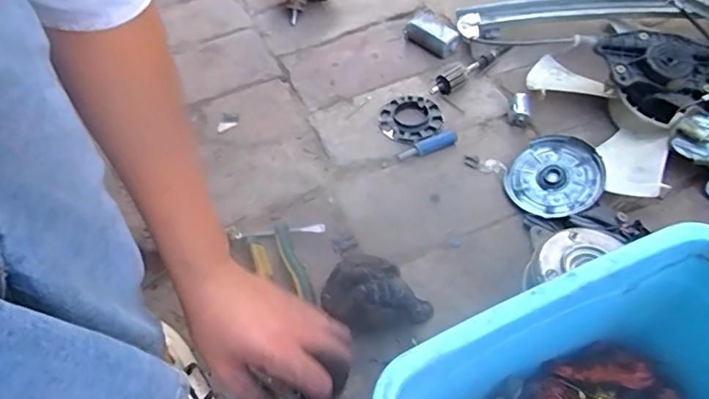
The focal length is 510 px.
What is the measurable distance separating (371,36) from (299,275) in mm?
393

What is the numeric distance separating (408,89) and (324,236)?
240 mm

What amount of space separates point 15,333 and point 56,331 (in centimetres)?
2.1

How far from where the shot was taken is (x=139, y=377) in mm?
265

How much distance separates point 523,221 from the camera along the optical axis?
21.02 inches

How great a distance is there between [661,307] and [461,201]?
22.9 centimetres

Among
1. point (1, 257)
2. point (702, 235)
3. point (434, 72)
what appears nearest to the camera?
point (1, 257)

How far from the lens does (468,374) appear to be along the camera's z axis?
0.347 metres

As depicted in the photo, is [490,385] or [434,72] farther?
[434,72]

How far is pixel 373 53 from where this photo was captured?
0.706 metres

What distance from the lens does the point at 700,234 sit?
1.075ft

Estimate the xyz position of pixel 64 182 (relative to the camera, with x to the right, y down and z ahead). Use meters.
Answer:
(-0.122, -0.007, 0.216)

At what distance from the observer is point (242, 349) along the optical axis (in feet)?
1.191

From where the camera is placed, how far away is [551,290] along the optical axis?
1.036 feet

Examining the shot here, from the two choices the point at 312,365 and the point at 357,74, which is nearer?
the point at 312,365

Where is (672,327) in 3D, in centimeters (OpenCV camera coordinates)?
(23.4, 9.4, 37.7)

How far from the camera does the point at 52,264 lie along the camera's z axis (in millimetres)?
222

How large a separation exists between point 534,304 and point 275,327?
0.590 feet

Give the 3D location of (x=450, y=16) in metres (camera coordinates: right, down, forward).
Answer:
(0.142, -0.271, 0.758)

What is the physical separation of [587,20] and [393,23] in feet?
0.855

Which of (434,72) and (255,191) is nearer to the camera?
(255,191)

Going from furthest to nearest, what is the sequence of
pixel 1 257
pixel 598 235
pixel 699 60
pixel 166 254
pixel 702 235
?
pixel 699 60 → pixel 598 235 → pixel 166 254 → pixel 702 235 → pixel 1 257

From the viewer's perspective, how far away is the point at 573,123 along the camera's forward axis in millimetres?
610
